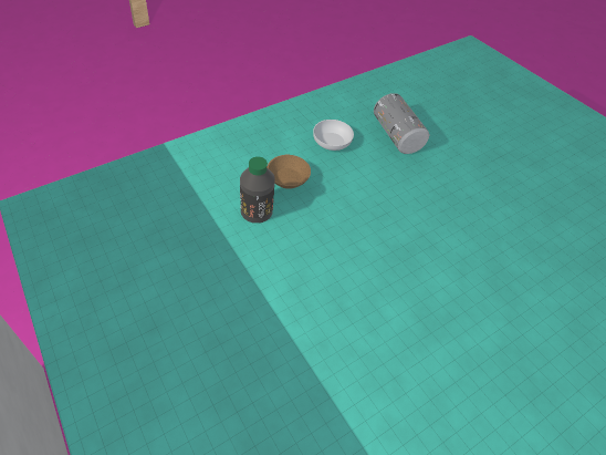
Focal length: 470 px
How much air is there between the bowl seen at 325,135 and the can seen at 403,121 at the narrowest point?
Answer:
0.067 metres
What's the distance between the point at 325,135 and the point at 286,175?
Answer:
0.147 metres
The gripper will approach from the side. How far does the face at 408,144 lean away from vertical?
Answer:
1°
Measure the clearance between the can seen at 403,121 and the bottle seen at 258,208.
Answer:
0.283 metres
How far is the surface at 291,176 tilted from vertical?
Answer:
89°
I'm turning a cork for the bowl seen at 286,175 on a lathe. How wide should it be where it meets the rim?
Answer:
0.076 metres
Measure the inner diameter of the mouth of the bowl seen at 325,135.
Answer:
0.079 metres
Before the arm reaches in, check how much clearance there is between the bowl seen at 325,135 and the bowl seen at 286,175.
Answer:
0.064 metres
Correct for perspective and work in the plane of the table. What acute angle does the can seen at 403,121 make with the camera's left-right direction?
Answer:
71°
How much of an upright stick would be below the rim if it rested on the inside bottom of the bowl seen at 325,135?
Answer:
0.023 metres
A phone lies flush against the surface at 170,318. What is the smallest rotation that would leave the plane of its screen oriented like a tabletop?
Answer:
0°
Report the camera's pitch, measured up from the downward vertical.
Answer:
38°
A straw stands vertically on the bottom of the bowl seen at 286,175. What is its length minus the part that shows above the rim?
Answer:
0.021 metres
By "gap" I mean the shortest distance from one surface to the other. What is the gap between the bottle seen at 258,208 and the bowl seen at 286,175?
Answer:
0.025 metres
